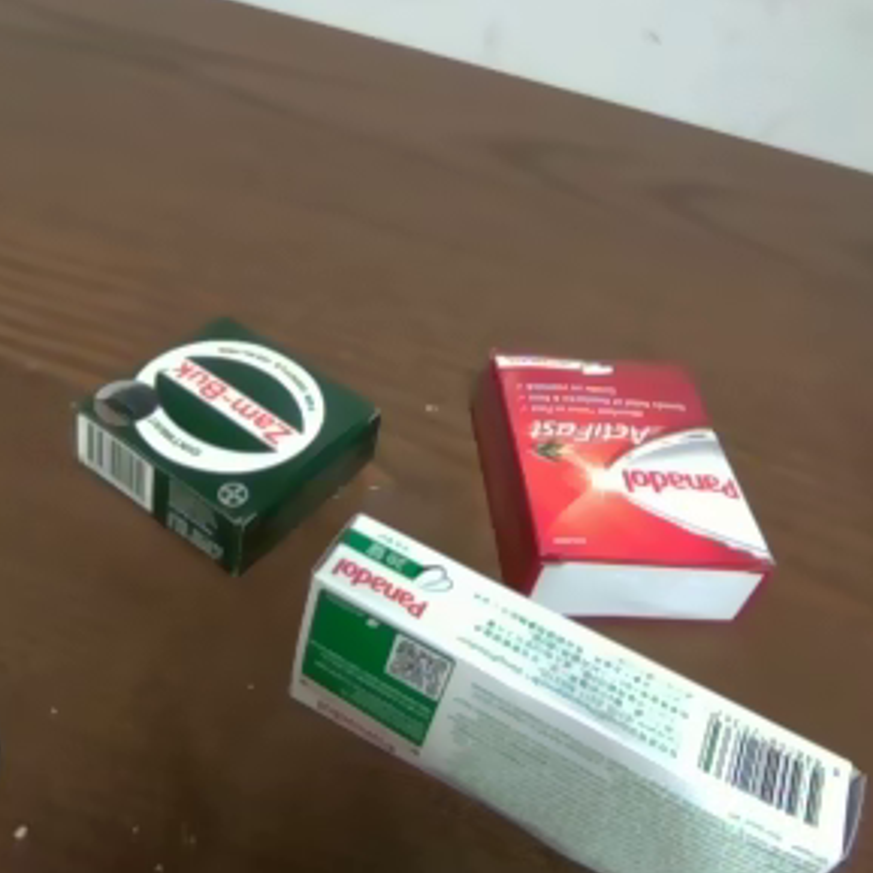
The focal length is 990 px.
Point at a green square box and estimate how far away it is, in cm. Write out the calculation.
Position in the image: (225, 436)
Edges: (141, 369), (317, 502)
Apparent size = sqrt((317 - 141)^2 + (502 - 369)^2) = 221 px
Real size: about 6.5 cm
Distance from the camera = focal length * real size / apparent size = 990 * 6.5 / 221 = 29.1 cm
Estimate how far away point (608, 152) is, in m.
0.53
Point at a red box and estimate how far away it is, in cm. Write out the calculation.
Position in the image: (620, 515)
Edges: (488, 483), (742, 490)
Apparent size = sqrt((742 - 488)^2 + (490 - 483)^2) = 254 px
Real size: about 7.7 cm
Distance from the camera = focal length * real size / apparent size = 990 * 7.7 / 254 = 30.0 cm
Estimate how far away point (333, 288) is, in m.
0.39
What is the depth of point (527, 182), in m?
0.49
